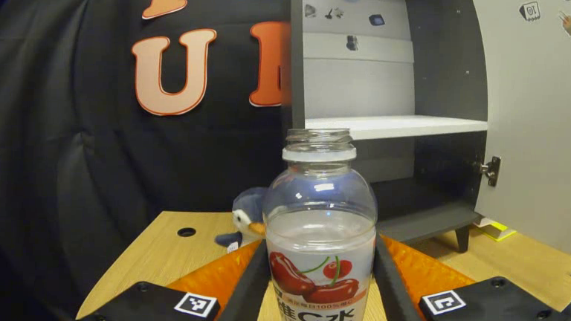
the point at column 321, row 0 observed depth:
19 inches
distant one of the point at column 402, row 277, the point at column 123, row 68:
The point at column 123, row 68
depth of the point at column 490, row 262:
12 inches
the point at column 302, row 299 depth:
5 inches
camera range to the point at column 339, row 244:
4 inches
viewer distance to the point at column 455, row 220:
13 inches
